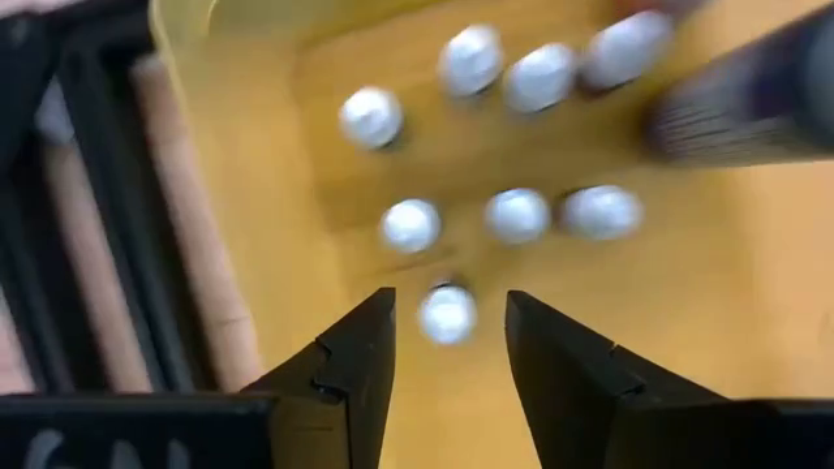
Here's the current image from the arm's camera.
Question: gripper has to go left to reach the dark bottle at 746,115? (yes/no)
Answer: no

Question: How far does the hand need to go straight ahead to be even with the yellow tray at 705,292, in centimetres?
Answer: 5.4 cm

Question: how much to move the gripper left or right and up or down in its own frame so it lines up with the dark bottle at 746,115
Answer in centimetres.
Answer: right 7.3 cm; up 4.8 cm

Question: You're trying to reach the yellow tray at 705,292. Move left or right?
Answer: right

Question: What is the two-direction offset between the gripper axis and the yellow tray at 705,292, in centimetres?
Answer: right 10.4 cm; down 2.2 cm

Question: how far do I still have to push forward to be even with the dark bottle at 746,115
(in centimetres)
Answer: 1.4 cm

